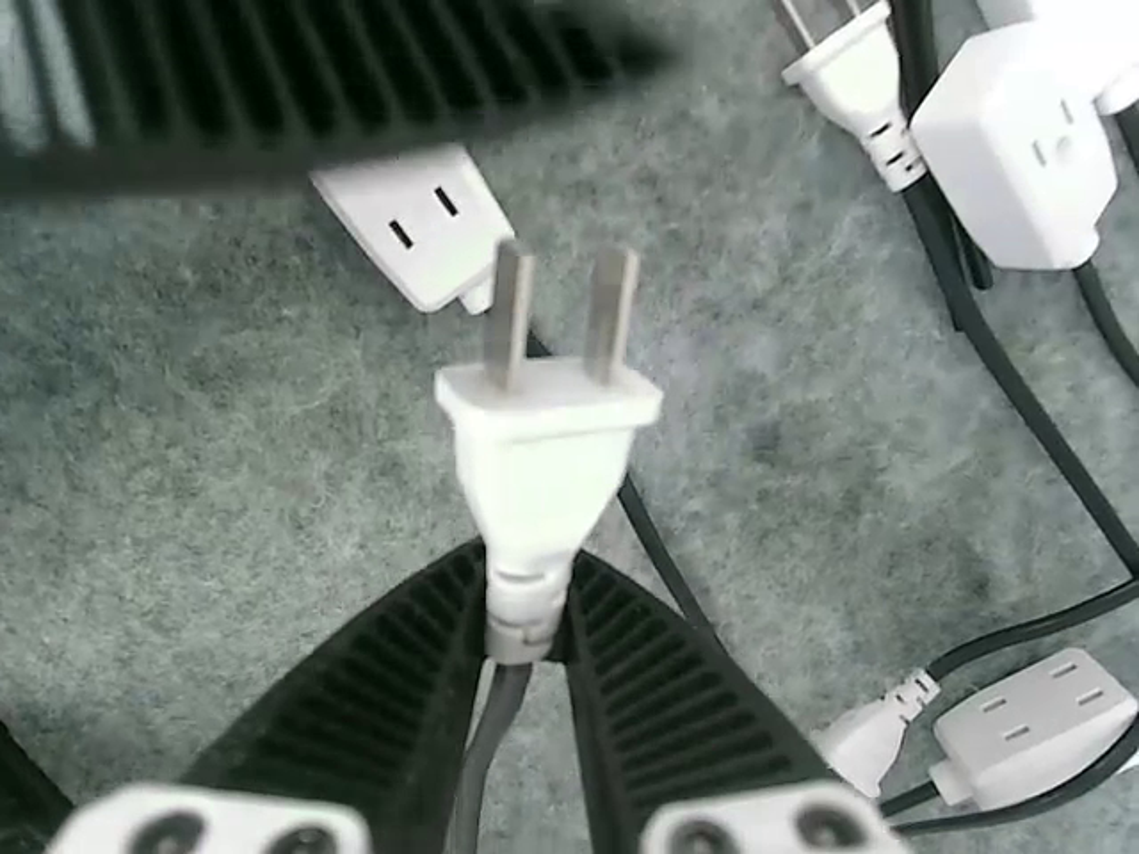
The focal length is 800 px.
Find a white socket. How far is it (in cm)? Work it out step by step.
Position in the image: (413, 221)
Edges: (372, 261), (483, 177)
Size in the image = sqrt((483 - 372)^2 + (261 - 177)^2) = 139 px
True size: about 2.9 cm
Depth = focal length * true size / size in the image = 800 * 2.9 / 139 = 16.7 cm
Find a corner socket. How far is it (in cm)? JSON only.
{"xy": [1033, 721], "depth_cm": 21.7}
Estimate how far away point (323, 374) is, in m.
0.20
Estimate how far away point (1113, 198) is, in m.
0.20
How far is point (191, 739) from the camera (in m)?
0.22
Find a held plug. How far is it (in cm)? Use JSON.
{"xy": [543, 436], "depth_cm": 10.3}
